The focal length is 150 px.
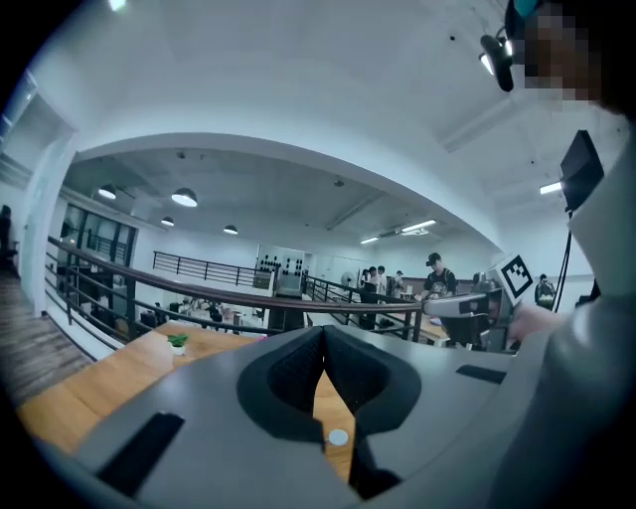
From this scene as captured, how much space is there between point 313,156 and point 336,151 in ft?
0.644

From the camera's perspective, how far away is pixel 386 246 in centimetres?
628.3

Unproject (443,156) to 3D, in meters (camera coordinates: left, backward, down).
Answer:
(-1.872, -1.637, -1.457)

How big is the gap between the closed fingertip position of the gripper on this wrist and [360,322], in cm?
280.6

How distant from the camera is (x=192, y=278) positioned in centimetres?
498.3

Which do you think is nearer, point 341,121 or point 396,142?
point 341,121

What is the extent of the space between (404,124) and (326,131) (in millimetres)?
1251

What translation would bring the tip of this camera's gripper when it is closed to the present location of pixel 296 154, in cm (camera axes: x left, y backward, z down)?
(19.2, -98.8, -86.4)

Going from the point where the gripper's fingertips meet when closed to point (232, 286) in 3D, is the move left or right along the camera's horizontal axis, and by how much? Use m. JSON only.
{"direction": "left", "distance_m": 3.535}

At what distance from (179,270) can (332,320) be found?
627.7 centimetres

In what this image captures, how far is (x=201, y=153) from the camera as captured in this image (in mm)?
2420

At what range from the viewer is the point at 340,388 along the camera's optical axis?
0.081 m

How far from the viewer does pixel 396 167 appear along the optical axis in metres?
1.285

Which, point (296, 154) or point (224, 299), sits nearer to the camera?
point (224, 299)

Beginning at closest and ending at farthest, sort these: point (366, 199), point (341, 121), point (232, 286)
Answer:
point (341, 121)
point (366, 199)
point (232, 286)

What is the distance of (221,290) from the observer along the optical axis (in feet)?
2.889

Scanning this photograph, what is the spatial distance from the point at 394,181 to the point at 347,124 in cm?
71.6

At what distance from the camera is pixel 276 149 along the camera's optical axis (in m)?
1.051

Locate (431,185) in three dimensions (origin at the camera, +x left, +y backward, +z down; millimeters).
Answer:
(-1326, -1439, -800)

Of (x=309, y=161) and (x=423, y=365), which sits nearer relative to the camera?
(x=423, y=365)

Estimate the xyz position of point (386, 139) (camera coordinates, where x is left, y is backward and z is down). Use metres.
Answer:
(-0.713, -1.301, -1.213)

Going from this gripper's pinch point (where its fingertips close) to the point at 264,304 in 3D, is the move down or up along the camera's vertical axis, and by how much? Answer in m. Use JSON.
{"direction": "down", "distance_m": 0.284}

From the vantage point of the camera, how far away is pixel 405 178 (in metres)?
1.308

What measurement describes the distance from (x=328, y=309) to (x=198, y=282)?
639.6 cm

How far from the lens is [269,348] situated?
0.071 m

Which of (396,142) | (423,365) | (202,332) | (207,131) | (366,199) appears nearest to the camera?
(423,365)

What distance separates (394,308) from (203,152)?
14.160ft
